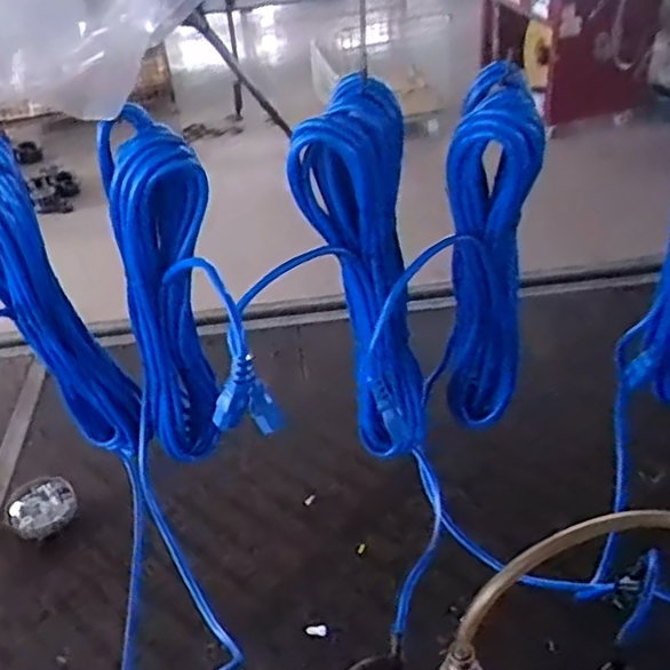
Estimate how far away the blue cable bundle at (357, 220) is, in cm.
65.1
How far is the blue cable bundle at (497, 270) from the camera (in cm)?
66.3
